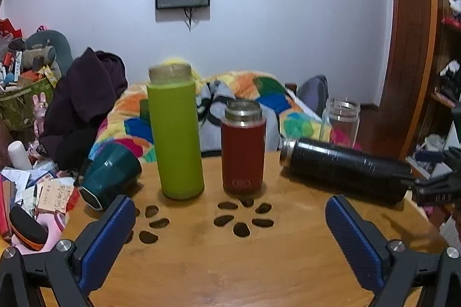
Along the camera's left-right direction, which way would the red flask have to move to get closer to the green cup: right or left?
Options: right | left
left

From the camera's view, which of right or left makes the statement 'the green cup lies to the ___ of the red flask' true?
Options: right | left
left

